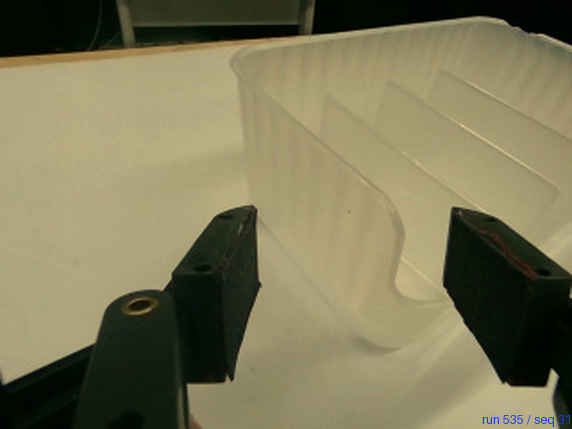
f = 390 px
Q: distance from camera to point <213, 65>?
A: approximately 382 mm
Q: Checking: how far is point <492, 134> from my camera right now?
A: approximately 261 mm
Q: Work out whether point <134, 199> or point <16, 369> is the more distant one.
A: point <134, 199>
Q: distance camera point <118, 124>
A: approximately 294 mm
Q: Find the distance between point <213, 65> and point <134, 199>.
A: approximately 198 mm
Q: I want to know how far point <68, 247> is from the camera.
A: approximately 209 mm
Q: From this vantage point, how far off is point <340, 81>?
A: approximately 238 mm
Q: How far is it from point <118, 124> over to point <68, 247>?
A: approximately 119 mm
